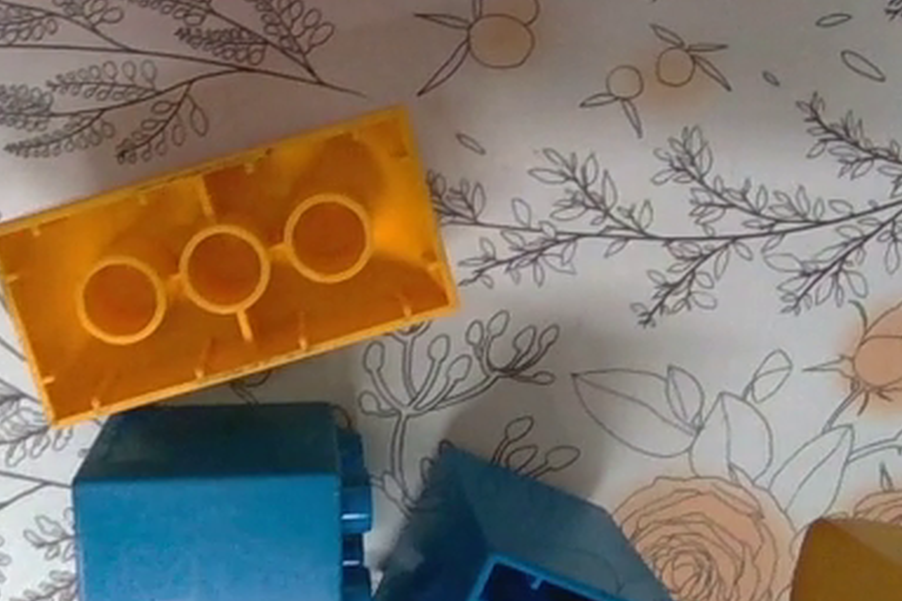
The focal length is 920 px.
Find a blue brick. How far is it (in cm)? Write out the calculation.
Pixel: (221, 517)
Opposite edges: (77, 546), (361, 537)
Size in the image = √((361 - 77)² + (546 - 537)²) = 284 px
Actual size ≈ 4.3 cm
Depth = focal length · actual size / size in the image = 920 · 4.3 / 284 = 13.9 cm
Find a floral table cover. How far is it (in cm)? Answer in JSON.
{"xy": [750, 134], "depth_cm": 15.8}
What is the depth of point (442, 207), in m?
0.158
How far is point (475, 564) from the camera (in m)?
0.125
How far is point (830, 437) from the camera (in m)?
0.167
